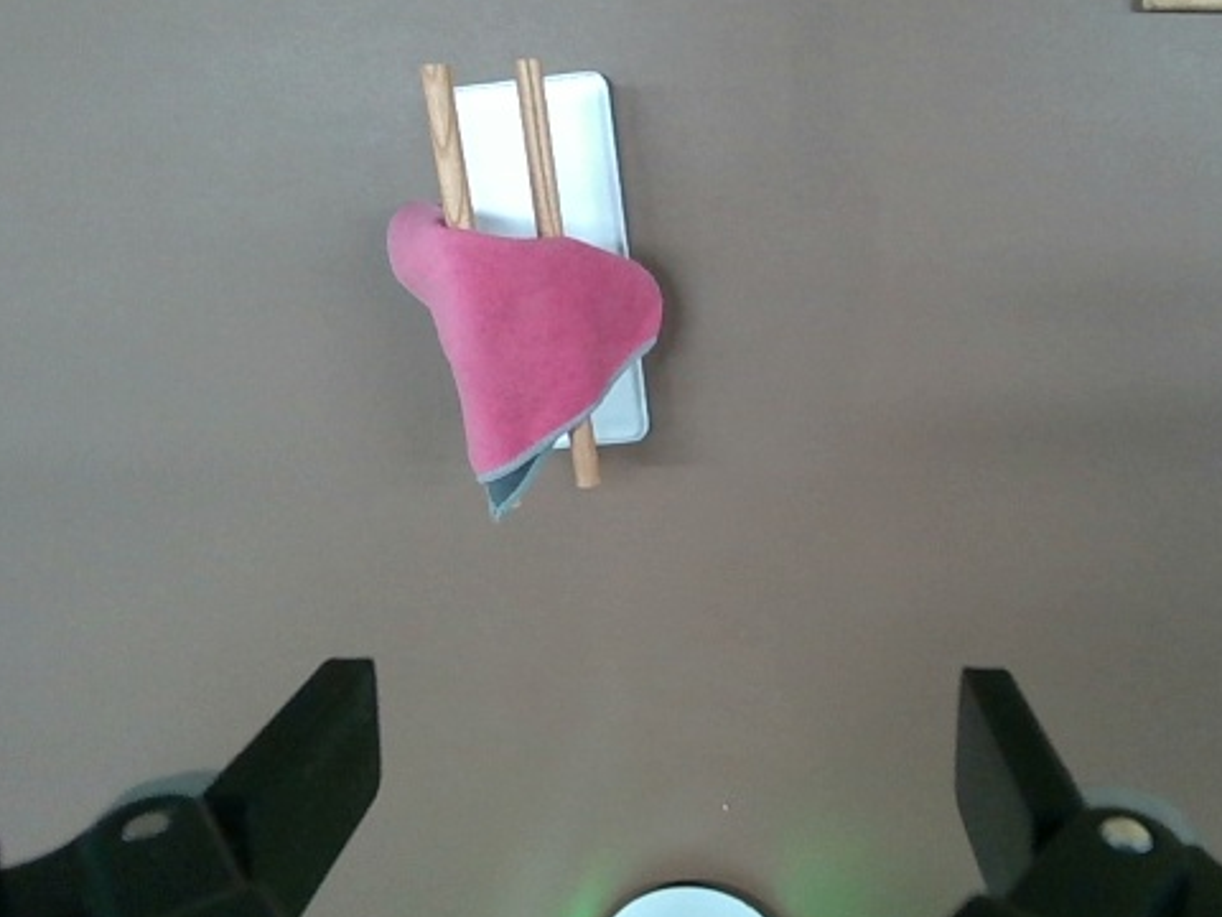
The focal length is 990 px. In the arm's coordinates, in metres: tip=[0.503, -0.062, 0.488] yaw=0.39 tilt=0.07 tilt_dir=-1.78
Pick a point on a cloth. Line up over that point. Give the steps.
Cloth: pixel (546, 319)
Going straight down, the gripper lands at: (746, 333)
Gap right in the picture: about -0.105 m
Gap up in the picture: about 0.025 m
Picture right, in the arm's axes = (cos(yaw), sin(yaw)) = (cos(0.39), sin(0.39)) = (0.925, 0.380)
Picture up, in the arm's axes = (-sin(yaw), cos(yaw)) = (-0.380, 0.925)
Move = gap right * picture right + gap up * picture up = -0.105 * (0.925, 0.380) + 0.025 * (-0.380, 0.925) = (-0.107, -0.017) m
New position = tip + move = (0.503, -0.062) + (-0.107, -0.017) = (0.396, -0.079) m
Length of the move = sqrt((-0.107)^2 + (-0.017)^2) = 0.108 m
Lined up to begin with (within 0.02 m)? 0.108 >= 0.02, so no
